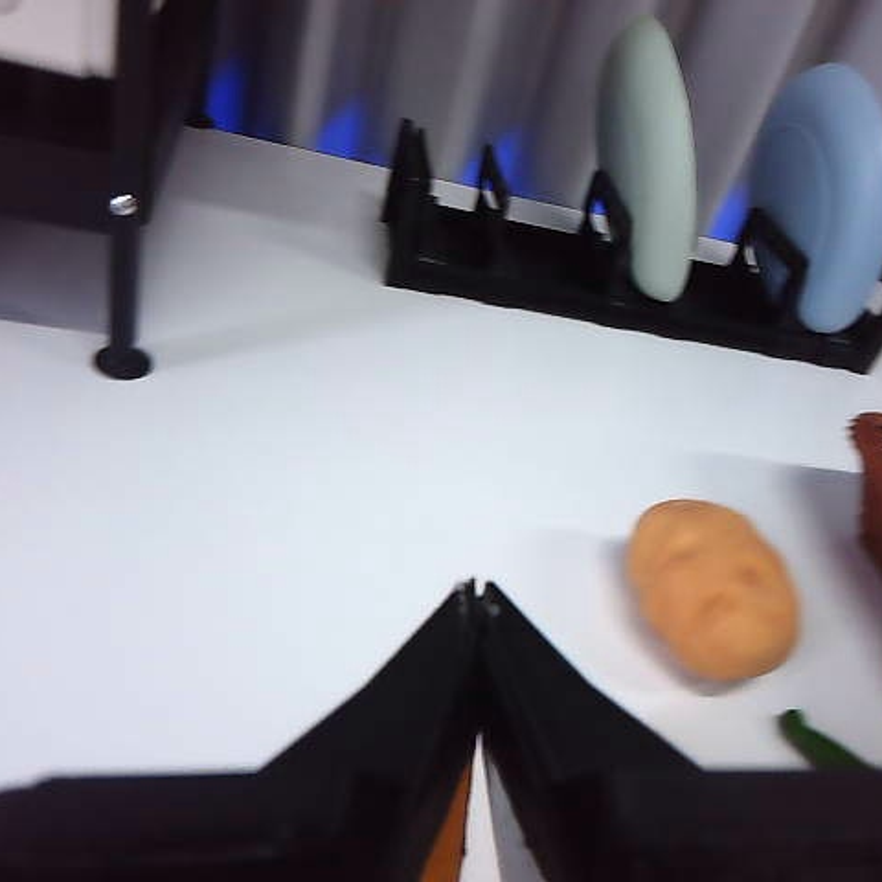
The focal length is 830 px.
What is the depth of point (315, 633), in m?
0.338
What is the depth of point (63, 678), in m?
0.295
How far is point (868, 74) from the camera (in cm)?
76.9
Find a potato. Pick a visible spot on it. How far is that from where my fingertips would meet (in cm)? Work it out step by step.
Where the fingertips would meet: at (476, 610), depth ~ 13.3 cm
Potato: at (713, 588), depth ~ 34.1 cm
Ahead = object depth - fingertip depth = 34.1 - 13.3 = 20.8 cm
Right of the fingertips ~ 9.7 cm
Down from the fingertips ~ 3.3 cm
Total distance = sqrt(ahead**2 + right**2 + down**2) = sqrt(20.8**2 + 9.7**2 + 3.3**2) = 23.2 cm
